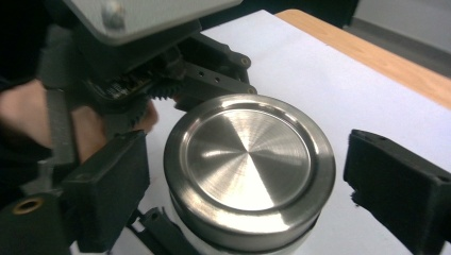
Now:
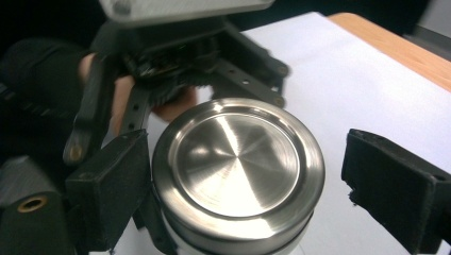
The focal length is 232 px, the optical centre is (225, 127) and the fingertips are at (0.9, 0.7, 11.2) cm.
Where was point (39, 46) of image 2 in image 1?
out of view
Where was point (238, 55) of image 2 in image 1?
[199, 56]
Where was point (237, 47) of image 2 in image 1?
[198, 47]
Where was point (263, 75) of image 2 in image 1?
[226, 71]
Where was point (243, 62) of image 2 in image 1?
[205, 61]
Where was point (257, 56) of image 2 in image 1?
[220, 52]
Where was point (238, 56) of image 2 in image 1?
[199, 57]
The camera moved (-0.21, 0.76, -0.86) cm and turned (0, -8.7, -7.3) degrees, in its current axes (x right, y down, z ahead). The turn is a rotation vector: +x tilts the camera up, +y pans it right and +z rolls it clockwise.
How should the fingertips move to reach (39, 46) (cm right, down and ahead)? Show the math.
In image 1: out of view, so can't triangulate
Estimated depth: about 20.4 cm
Right of the camera: about -16.5 cm
Down from the camera: about -7.2 cm
From the fingertips = (right, down, depth) - fingertips = (-16.5, -7.2, 20.4) - (0.9, 0.7, 11.2) = (-17.4, -7.9, 9.2) cm
Is that point where the fingertips would close? no
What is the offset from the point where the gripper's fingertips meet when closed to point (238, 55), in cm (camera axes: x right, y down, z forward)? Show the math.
In image 1: (199, 56)
Lens distortion: small
With the camera's turn undone = (199, 56) rotated by (0, 8.7, 7.3) degrees = (243, 56)
Shift in x = 243 - 238 = 5 px, too small to triangulate
Estimated depth: about 18.3 cm
Right of the camera = (x - centre x) * depth / focal length = (238 - 225) * 18.3 / 232 = 1.0 cm
Down from the camera = (y - centre y) * depth / focal length = (55 - 127) * 18.3 / 232 = -5.7 cm
From the fingertips = (right, down, depth) - fingertips = (1.0, -5.7, 18.3) - (0.9, 0.7, 11.2) = (0.1, -6.4, 7.1) cm
Is that point where the fingertips would close? no
